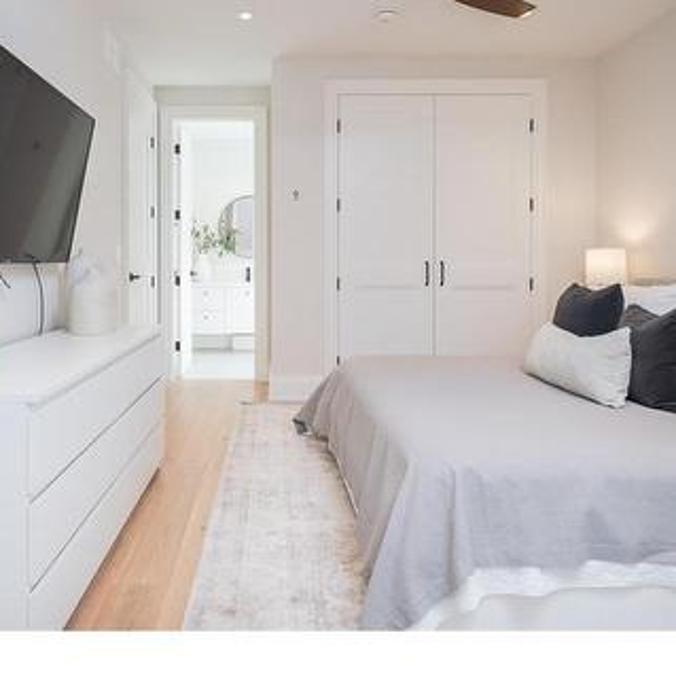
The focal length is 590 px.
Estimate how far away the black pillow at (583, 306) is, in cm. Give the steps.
Opposite edges: (554, 309), (624, 309)
Actual size ≈ 26.7 cm
Size in the image = 624 - 554 = 70 px
Depth = focal length * actual size / size in the image = 590 * 26.7 / 70 = 225.0 cm
